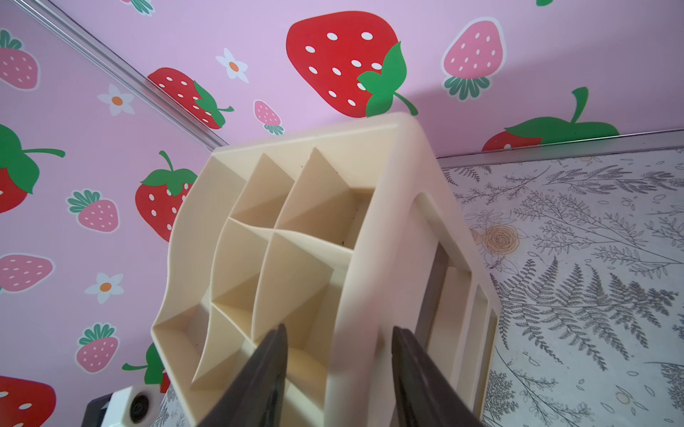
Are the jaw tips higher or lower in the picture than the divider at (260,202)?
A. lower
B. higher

A.

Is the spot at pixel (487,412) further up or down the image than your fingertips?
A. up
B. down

B.

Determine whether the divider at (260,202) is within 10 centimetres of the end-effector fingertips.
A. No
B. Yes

A.

